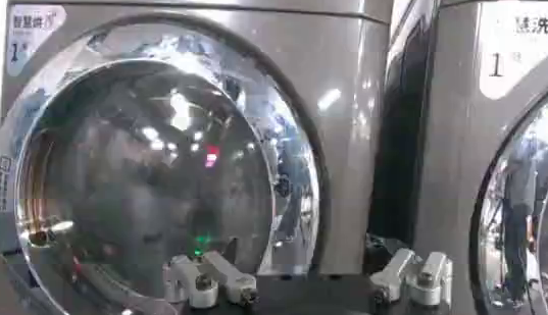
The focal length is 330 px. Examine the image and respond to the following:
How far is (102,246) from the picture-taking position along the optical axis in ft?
1.885

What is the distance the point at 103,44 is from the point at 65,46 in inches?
2.52

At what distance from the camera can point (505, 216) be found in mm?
460

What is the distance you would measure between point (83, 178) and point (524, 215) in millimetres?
693

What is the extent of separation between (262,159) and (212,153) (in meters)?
0.088

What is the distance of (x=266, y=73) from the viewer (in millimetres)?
501

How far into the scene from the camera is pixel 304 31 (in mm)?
485

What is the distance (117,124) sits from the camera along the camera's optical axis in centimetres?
55.9

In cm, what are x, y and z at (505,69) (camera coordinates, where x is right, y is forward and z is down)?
(32.0, 44.5, -12.1)

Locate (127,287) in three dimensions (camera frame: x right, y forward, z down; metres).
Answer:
(-0.252, 0.574, 0.224)

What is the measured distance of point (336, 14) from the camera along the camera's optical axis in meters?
0.484

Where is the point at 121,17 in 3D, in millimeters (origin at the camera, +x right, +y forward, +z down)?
(-235, 524, -216)

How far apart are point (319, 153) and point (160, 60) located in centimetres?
28.3

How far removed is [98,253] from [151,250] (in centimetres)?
9.8

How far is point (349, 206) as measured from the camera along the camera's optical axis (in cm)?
50.3

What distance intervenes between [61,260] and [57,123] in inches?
9.01

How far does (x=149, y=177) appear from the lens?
0.555 meters

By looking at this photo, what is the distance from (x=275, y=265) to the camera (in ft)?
1.660
